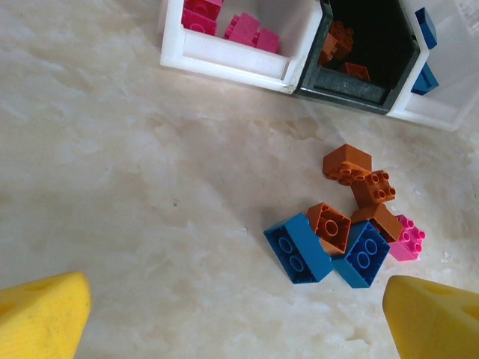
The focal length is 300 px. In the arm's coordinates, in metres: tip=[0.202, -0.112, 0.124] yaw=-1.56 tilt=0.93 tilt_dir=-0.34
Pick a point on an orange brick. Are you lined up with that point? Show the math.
Orange brick: pixel (348, 164)
Going straight down, the gripper lands at: (161, 296)
Error right in the picture ≈ 0.148 m
Error up in the picture ≈ 0.112 m
Picture right, in the arm's axes = (cos(yaw), sin(yaw)) = (cos(-1.56), sin(-1.56)) = (0.011, -1.000)
Picture up, in the arm's axes = (-sin(yaw), cos(yaw)) = (1.000, 0.011)
Move = error right * picture right + error up * picture up = 0.148 * (0.011, -1.000) + 0.112 * (1.000, 0.011) = (0.114, -0.147) m
Target = tip + move = (0.202, -0.112) + (0.114, -0.147) = (0.316, -0.259) m
Length of the move = sqrt(0.114^2 + (-0.147)^2) = 0.186 m
Lined up (within 0.02 m)? 0.186 >= 0.02, so no
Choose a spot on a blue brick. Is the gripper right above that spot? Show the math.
Blue brick: pixel (428, 28)
Going straight down, the gripper lands at: (161, 296)
Error right in the picture ≈ 0.272 m
Error up in the picture ≈ 0.304 m
Picture right, in the arm's axes = (cos(yaw), sin(yaw)) = (cos(-1.56), sin(-1.56)) = (0.011, -1.000)
Picture up, in the arm's axes = (-sin(yaw), cos(yaw)) = (1.000, 0.011)
Move = error right * picture right + error up * picture up = 0.272 * (0.011, -1.000) + 0.304 * (1.000, 0.011) = (0.307, -0.269) m
Target = tip + move = (0.202, -0.112) + (0.307, -0.269) = (0.509, -0.381) m
Length of the move = sqrt(0.307^2 + (-0.269)^2) = 0.408 m
Lined up (within 0.02 m)? 0.408 >= 0.02, so no
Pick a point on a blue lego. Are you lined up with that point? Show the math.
Blue lego: pixel (307, 263)
Going straight down, the gripper lands at: (161, 296)
Error right in the picture ≈ 0.093 m
Error up in the picture ≈ 0.023 m
Picture right, in the arm's axes = (cos(yaw), sin(yaw)) = (cos(-1.56), sin(-1.56)) = (0.011, -1.000)
Picture up, in the arm's axes = (-sin(yaw), cos(yaw)) = (1.000, 0.011)
Move = error right * picture right + error up * picture up = 0.093 * (0.011, -1.000) + 0.023 * (1.000, 0.011) = (0.024, -0.093) m
Target = tip + move = (0.202, -0.112) + (0.024, -0.093) = (0.226, -0.205) m
Length of the move = sqrt(0.024^2 + (-0.093)^2) = 0.096 m
Lined up (within 0.02 m)? 0.096 >= 0.02, so no
